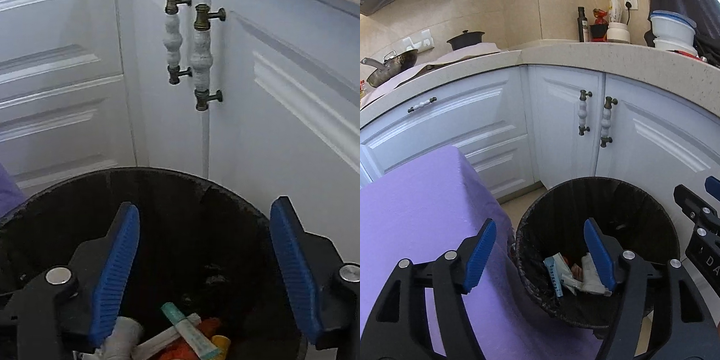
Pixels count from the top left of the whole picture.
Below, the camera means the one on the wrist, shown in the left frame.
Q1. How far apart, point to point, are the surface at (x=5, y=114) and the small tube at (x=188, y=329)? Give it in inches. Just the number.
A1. 25.3

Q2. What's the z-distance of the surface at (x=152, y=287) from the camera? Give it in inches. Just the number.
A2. 14.7

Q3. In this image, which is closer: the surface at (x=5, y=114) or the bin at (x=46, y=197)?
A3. bin at (x=46, y=197)

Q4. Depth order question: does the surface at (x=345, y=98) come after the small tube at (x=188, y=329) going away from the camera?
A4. no

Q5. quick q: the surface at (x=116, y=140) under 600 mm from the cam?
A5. no

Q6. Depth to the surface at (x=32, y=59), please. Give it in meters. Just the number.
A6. 0.655

